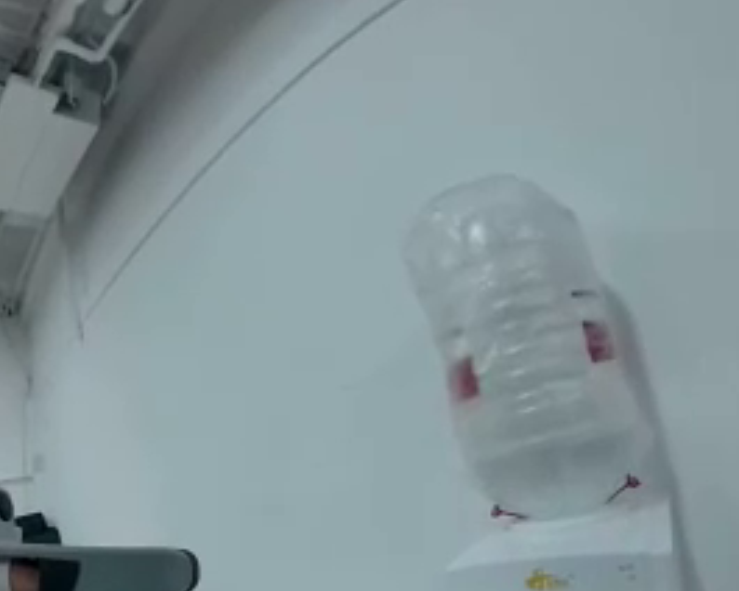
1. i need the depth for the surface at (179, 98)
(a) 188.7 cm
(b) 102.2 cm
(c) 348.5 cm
(a)
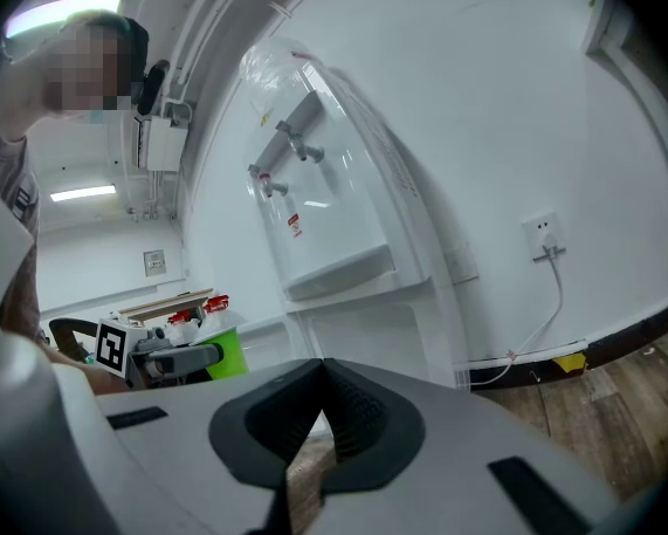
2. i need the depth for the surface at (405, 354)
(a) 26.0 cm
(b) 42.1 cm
(b)
